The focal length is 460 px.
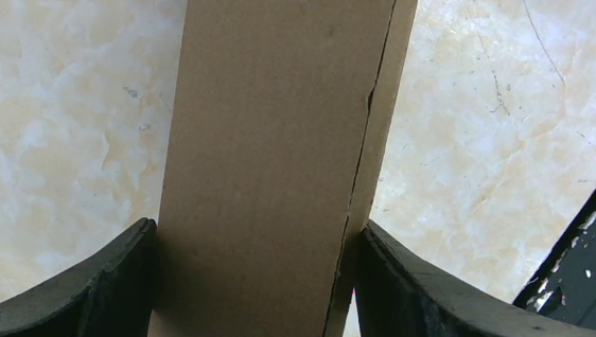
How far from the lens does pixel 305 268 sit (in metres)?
0.103

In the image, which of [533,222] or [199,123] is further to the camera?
[533,222]

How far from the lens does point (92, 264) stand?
10.1 centimetres

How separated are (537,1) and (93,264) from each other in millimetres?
315

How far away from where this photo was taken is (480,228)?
334mm

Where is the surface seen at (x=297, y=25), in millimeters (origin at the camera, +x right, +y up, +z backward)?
(0, 31, -100)

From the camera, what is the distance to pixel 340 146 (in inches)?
3.84

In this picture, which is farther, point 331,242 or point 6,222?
point 6,222

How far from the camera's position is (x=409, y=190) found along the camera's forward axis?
0.325 metres

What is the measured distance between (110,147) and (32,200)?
0.228 ft

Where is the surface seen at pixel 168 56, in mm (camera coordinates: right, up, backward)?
(-86, 74, -295)

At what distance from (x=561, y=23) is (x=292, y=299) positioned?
296mm

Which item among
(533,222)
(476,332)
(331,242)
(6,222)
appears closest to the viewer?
(476,332)

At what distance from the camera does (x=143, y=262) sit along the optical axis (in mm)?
121

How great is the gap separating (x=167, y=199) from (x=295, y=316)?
0.048 metres

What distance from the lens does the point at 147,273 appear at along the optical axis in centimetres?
12.5

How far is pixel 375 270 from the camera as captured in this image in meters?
0.117

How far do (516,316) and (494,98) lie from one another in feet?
0.872

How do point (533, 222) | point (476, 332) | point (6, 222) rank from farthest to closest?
point (533, 222)
point (6, 222)
point (476, 332)

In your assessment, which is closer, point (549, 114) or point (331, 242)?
point (331, 242)

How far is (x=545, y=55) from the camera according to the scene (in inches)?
12.41

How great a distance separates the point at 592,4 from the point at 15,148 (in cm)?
39.4

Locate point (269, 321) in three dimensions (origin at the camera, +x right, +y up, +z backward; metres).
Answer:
(-0.007, -0.036, -0.108)
